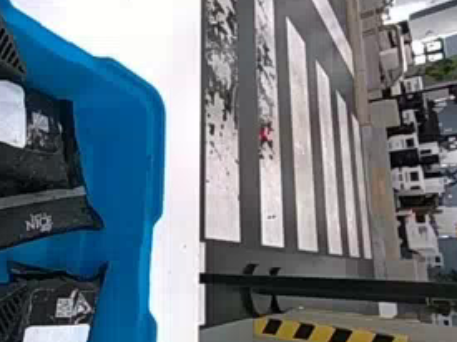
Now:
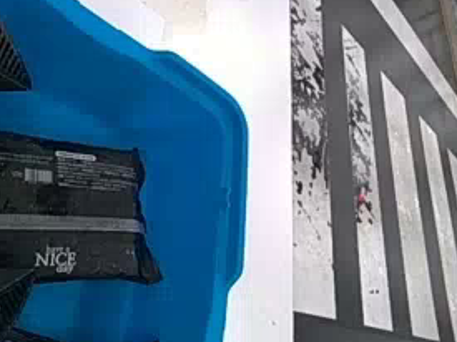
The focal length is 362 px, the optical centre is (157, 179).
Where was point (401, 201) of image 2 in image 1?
[296, 139]
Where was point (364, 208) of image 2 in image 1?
[266, 145]
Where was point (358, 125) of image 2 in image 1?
[264, 69]
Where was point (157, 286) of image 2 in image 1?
[102, 231]
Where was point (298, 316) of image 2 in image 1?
[210, 242]
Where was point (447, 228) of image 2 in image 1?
[331, 160]
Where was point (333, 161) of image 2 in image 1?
[241, 105]
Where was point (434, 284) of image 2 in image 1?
[317, 207]
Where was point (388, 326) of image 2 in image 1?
[280, 243]
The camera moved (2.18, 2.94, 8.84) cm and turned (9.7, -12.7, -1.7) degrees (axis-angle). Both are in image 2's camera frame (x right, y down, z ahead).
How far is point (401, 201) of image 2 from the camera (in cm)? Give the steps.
Same point in image 1: (296, 139)
Lens distortion: small
Corrected for the turn = (296, 139) rotated by (-9.7, 12.7, 1.7) degrees = (398, 206)
Disparity in y = 206 - 201 = 5 px, too small to triangulate
Estimated depth ≈ 288.3 cm
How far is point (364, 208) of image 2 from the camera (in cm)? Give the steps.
Same point in image 1: (266, 145)
Lens distortion: small
Corrected for the turn = (266, 145) rotated by (-9.7, 12.7, 1.7) degrees = (362, 211)
Disparity in y = 211 - 208 = 3 px, too small to triangulate
Estimated depth ≈ 240.5 cm
